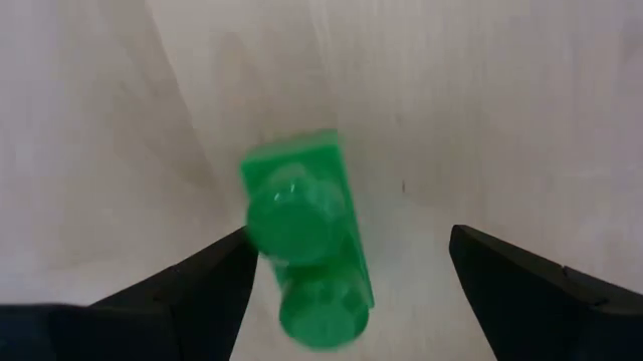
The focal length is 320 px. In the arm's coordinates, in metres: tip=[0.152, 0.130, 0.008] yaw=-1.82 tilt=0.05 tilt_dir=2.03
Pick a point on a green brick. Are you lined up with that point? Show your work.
Green brick: pixel (300, 255)
Going straight down, the gripper lands at: (354, 236)
Error right in the image ~ -0.015 m
Error up in the image ~ 0.007 m (measured in the arm's xy plane; from this camera angle, the point appears below the landing spot)
Image right, in the arm's axes = (cos(yaw), sin(yaw)) = (cos(-1.82), sin(-1.82)) = (-0.247, -0.969)
Image up, in the arm's axes = (-sin(yaw), cos(yaw)) = (0.969, -0.247)
Move = error right * image right + error up * image up = -0.015 * (-0.247, -0.969) + 0.007 * (0.969, -0.247) = (0.010, 0.013) m
Goal = tip + move = (0.152, 0.130) + (0.010, 0.013) = (0.162, 0.143) m
Length of the move = sqrt(0.010**2 + 0.013**2) = 0.016 m
Lined up (within 0.02 m)? 0.016 < 0.02, so yes
